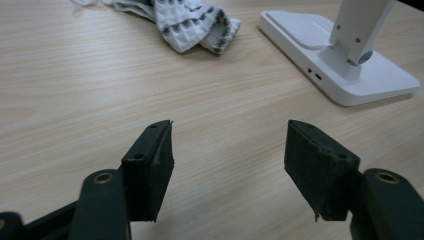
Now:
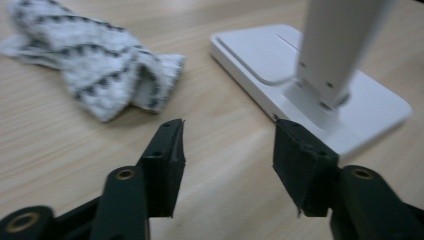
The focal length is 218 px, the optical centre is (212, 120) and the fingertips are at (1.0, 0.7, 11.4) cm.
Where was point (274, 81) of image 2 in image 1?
[311, 46]
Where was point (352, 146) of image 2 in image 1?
[368, 94]
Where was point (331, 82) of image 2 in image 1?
[359, 37]
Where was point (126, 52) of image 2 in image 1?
[199, 9]
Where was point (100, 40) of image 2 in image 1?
out of view
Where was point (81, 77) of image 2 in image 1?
[170, 18]
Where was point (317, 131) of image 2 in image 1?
[341, 82]
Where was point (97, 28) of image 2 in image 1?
out of view
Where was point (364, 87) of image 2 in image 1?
[383, 63]
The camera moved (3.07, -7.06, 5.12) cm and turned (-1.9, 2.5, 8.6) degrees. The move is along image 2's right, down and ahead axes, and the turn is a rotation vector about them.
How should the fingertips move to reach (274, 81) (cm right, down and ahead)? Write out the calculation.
Match in image 1: (311, 46)
Lens distortion: small
Without the rotation = (311, 46) rotated by (1.9, -2.5, -8.6) degrees = (288, 26)
Parallax in y = 26 − 81 = -55 px
Pixels from centre = 26 − 120 = -94 px
Depth = (focal length × move down − pixels from centre × move ahead) ÷ parallax = (218 × (-7.06) − (-94) × 5.12) ÷ (-55) = (-1539.08 − (-481.28)) ÷ (-55) = -1057.8 ÷ (-55) = 19.2 cm
Right of the camera = (x − centre x) × depth ÷ focal length = (274 − 212) × 19.2 ÷ 218 = 5.5 cm
Down from the camera = (y − centre y) × depth ÷ focal length = (81 − 120) × 19.2 ÷ 218 = -3.4 cm
Offset = (right, down, depth) − fingertips = (5.5, -3.4, 19.2) − (1.0, 0.7, 11.4) = (4.5, -4.1, 7.8) cm
Between the fingers? no
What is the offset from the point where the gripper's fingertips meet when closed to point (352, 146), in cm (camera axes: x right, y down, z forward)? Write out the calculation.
Match in image 1: (368, 94)
Lens distortion: small
Without the rotation = (368, 94) rotated by (1.9, -2.5, -8.6) degrees = (349, 66)
Parallax in y = 66 − 146 = -80 px
Pixels from centre = 66 − 120 = -54 px
Depth = (focal length × move down − pixels from centre × move ahead) ÷ parallax = (218 × (-7.06) − (-54) × 5.12) ÷ (-80) = (-1539.08 − (-276.48)) ÷ (-80) = -1262.6 ÷ (-80) = 15.8 cm
Right of the camera ≈ 10.3 cm
Down from the camera ≈ 1.9 cm
Offset = (right, down, depth) − fingertips = (10.3, 1.9, 15.8) − (1.0, 0.7, 11.4) = (9.3, 1.2, 4.4) cm
Between the fingers? no
